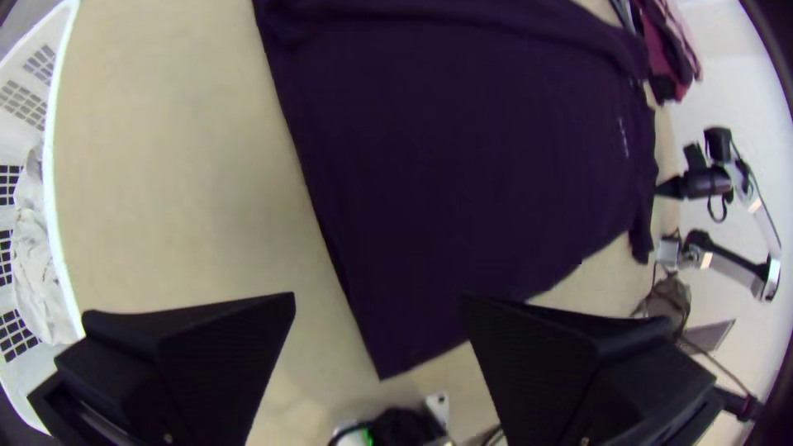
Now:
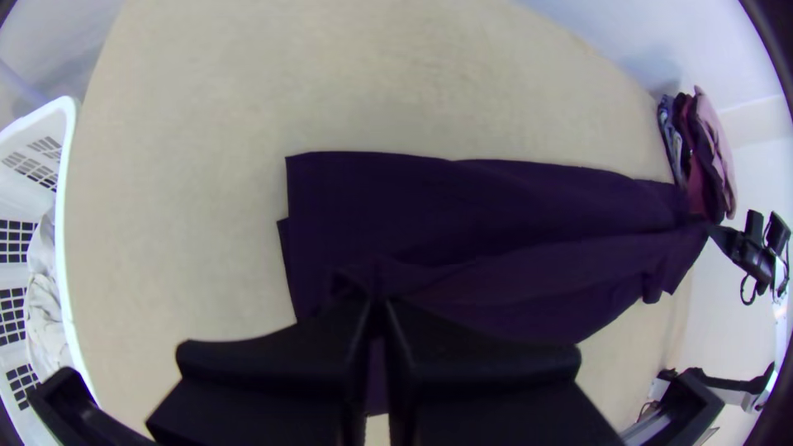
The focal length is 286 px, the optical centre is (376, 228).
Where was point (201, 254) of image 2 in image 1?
[185, 23]
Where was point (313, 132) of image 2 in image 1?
out of view
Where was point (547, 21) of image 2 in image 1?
out of view
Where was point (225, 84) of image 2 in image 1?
out of view
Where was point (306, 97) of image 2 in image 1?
out of view
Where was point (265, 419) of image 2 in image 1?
on the gripper
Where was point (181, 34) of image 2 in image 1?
out of view
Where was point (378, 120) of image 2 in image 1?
out of view
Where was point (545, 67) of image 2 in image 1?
out of view
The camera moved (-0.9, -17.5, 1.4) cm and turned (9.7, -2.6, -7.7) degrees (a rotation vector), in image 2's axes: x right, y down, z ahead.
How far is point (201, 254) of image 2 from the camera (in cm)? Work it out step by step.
In image 1: (185, 23)
Lens distortion: too large to triangulate
Depth by eye ≈ 16.5 cm
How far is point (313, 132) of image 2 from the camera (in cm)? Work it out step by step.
In image 1: out of view, so can't triangulate
Depth by eye ≈ 18.6 cm
